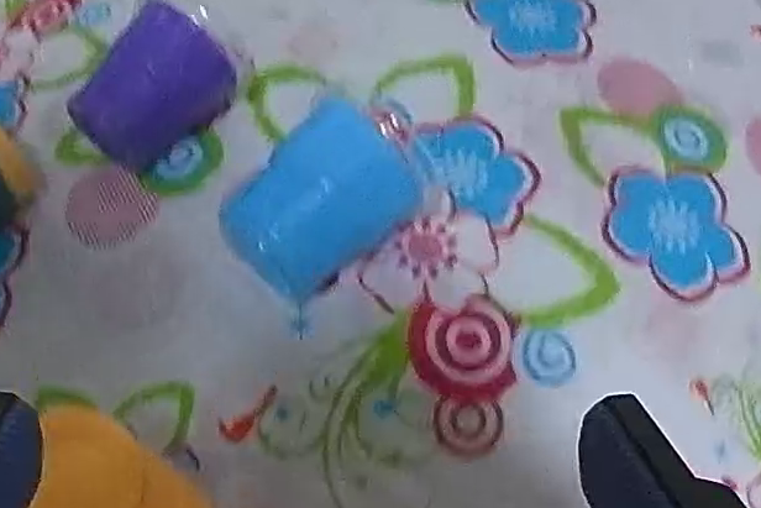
Q: In a vertically flipped version of this photo, is the purple cup at column 167, row 80 on the left or right?
A: left
Q: Listing them right to left as the camera sees them, which should I name first, the purple cup at column 167, row 80 or the blue cup at column 339, row 186?
A: the blue cup
Q: Which is nearer to bumping into the bottom border of the picture: the purple cup at column 167, row 80 or the blue cup at column 339, row 186?
A: the blue cup
Q: Trimming the image from the bottom edge upward, which of the blue cup at column 339, row 186 or the purple cup at column 167, row 80 stays visible longer?
A: the purple cup
